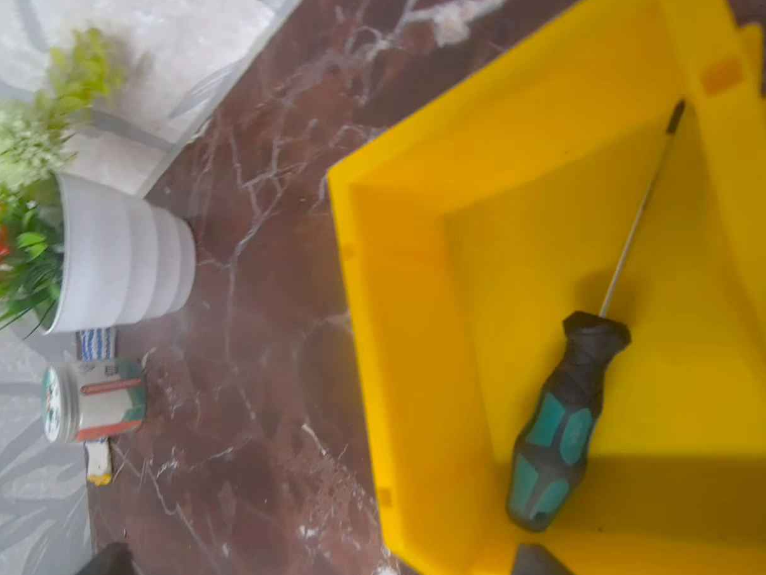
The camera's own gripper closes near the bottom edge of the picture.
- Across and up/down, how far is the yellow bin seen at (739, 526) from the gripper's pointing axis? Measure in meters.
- 0.138 meters right, 0.033 meters down
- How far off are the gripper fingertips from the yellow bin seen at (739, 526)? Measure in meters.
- 0.147 meters
